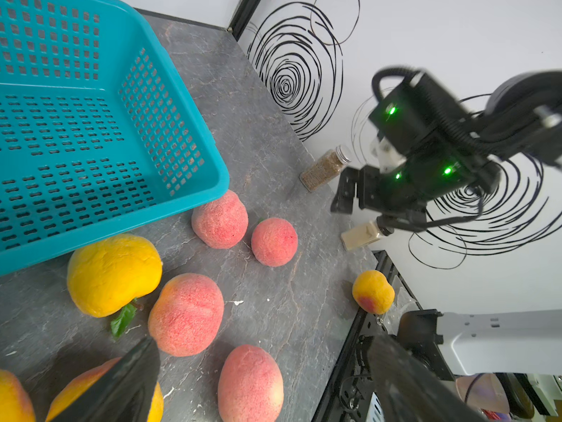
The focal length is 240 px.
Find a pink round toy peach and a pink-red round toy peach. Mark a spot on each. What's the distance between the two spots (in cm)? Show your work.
Pink round toy peach: pixel (219, 217), depth ≈ 30.8 cm
Pink-red round toy peach: pixel (186, 315), depth ≈ 23.0 cm
Gap across the image ≈ 8.8 cm
Depth gap = 30.8 − 23.0 = 7.8 cm
Straight-line distance = √(gap across the image² + depth gap²) = √(8.8² + 7.8²) = 11.8 cm
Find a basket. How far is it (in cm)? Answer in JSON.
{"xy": [70, 149], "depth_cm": 28.7}
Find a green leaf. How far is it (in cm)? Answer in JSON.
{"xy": [120, 323], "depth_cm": 24.1}
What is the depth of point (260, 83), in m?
0.64
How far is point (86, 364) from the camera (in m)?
0.22
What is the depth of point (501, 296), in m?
0.56
